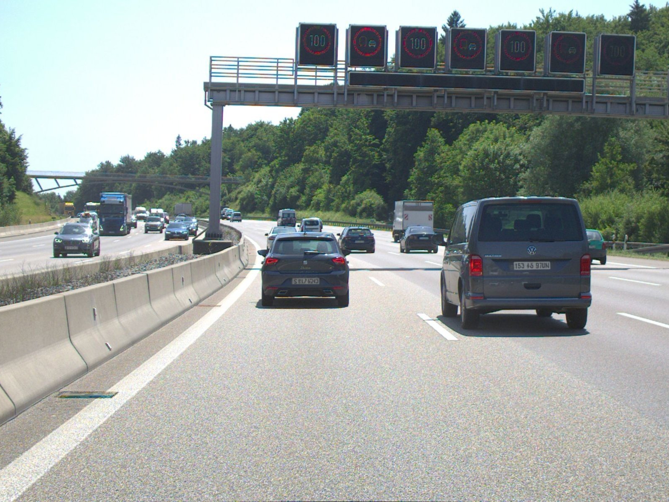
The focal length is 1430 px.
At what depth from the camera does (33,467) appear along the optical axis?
30.1ft

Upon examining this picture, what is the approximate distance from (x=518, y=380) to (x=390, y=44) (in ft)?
133

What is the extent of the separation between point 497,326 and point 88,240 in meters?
50.4

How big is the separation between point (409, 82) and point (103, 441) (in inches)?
1755

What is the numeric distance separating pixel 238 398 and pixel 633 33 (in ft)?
145

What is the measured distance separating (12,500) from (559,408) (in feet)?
18.2

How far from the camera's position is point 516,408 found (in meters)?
12.2

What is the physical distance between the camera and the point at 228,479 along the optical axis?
8692 millimetres

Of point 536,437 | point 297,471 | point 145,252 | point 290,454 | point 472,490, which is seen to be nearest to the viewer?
point 472,490

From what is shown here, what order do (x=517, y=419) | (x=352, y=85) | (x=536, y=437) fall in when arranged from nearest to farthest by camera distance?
1. (x=536, y=437)
2. (x=517, y=419)
3. (x=352, y=85)

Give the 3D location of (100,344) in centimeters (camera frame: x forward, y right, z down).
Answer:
(1570, -256, 102)

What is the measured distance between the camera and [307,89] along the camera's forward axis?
5436 cm

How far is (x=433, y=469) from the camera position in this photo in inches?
356

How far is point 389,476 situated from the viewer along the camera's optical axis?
28.8 feet

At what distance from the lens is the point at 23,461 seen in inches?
366

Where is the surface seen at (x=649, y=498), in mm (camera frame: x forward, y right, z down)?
(8061, 1774, 1383)

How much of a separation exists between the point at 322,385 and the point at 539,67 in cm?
4173

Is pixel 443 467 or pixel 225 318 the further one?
pixel 225 318

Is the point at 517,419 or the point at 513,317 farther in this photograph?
the point at 513,317

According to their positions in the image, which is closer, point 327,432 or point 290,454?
point 290,454

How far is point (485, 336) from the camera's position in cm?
1980

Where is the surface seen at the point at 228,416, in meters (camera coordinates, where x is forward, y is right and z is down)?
(11.61, -0.86, 1.33)

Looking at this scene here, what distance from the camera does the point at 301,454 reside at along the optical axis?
9.70 m
